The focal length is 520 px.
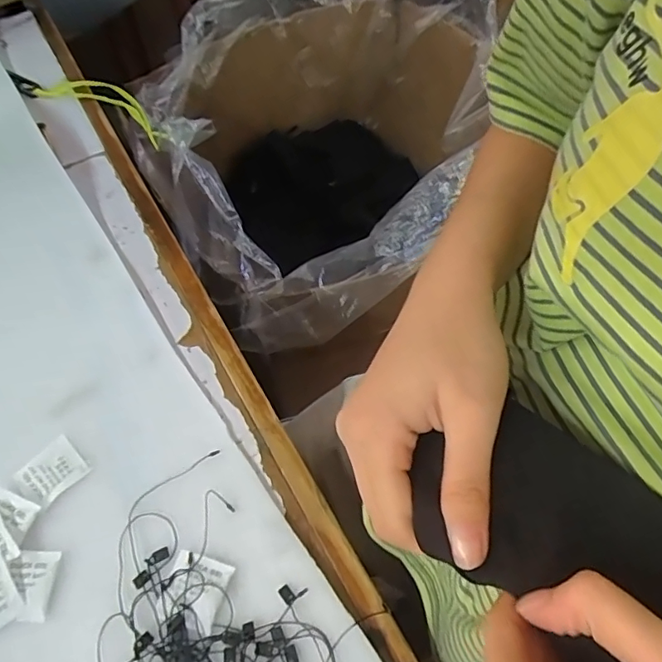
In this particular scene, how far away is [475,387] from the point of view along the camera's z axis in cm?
20.5

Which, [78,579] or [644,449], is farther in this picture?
[78,579]

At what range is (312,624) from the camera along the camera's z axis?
0.317m

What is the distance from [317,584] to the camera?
0.329m

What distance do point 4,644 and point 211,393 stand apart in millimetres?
198

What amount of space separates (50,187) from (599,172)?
20.25 inches

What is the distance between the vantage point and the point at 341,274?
66.8 centimetres

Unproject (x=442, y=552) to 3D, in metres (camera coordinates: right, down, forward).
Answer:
(0.043, 0.086, 0.204)

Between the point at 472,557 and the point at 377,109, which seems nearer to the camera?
the point at 472,557

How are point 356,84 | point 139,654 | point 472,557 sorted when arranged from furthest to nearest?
point 356,84
point 139,654
point 472,557

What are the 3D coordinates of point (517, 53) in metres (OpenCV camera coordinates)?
(0.109, -0.163, 0.307)

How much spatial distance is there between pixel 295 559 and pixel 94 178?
0.426 m

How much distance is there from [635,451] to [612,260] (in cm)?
8.6

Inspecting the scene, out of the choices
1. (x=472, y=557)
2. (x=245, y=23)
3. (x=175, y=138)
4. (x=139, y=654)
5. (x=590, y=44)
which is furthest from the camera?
(x=245, y=23)

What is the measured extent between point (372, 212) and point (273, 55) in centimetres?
43.7

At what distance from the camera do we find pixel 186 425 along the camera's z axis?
0.387 m

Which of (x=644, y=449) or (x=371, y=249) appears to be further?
(x=371, y=249)

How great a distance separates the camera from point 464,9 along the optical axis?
100.2 cm

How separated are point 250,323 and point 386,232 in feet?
0.722

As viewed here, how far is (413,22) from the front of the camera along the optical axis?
1.011 metres

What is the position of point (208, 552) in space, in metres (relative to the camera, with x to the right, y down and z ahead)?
(-0.079, 0.144, 0.339)

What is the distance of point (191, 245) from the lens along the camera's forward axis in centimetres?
68.7

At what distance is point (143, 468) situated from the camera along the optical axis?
37.1 centimetres
